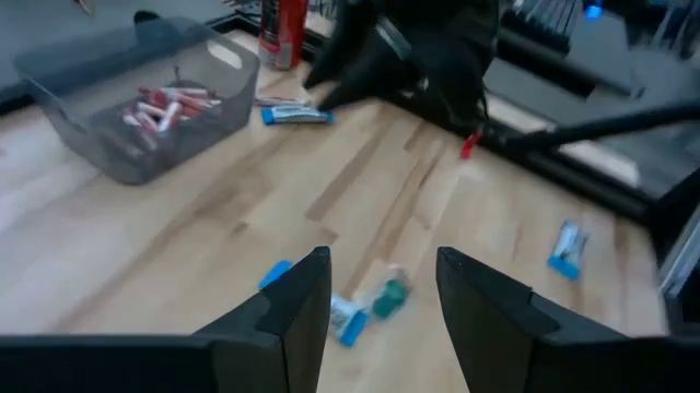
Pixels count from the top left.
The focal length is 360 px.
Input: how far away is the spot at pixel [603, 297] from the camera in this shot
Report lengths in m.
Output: 0.400 meters
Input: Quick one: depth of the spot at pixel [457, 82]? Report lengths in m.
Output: 0.209 meters
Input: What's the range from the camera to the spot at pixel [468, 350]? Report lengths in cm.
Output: 8.3 centimeters
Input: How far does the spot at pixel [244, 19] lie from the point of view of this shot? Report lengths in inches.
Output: 23.5 inches
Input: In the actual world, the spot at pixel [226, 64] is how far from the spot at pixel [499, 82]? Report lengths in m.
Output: 0.619 meters
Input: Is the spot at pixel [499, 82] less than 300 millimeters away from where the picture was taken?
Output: nope
